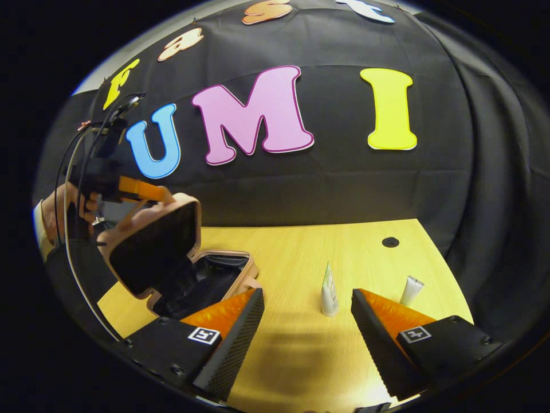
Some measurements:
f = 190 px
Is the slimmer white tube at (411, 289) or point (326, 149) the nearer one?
the slimmer white tube at (411, 289)

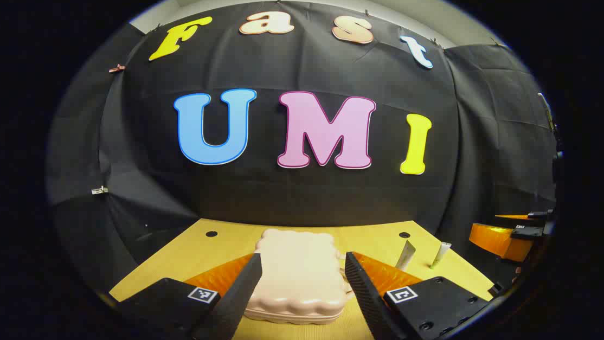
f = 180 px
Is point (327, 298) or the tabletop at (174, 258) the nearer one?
point (327, 298)

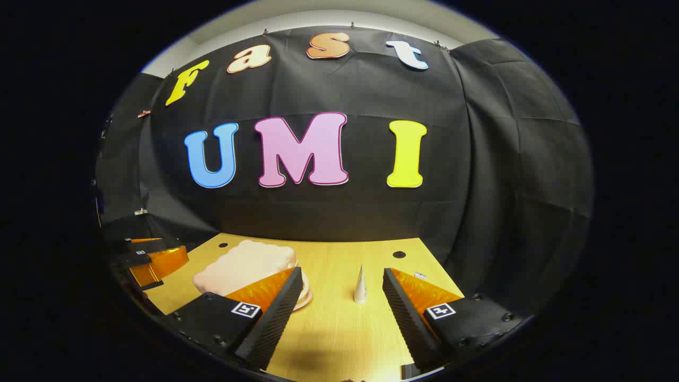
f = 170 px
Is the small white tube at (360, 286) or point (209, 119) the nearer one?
the small white tube at (360, 286)

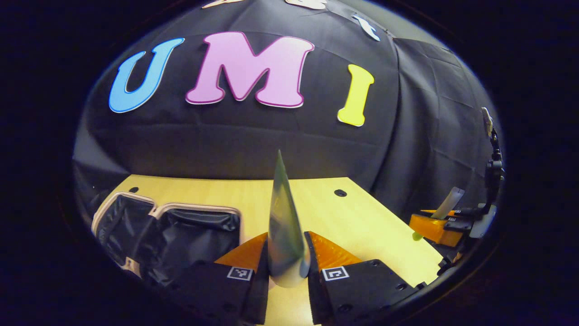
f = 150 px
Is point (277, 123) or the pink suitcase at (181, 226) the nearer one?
the pink suitcase at (181, 226)

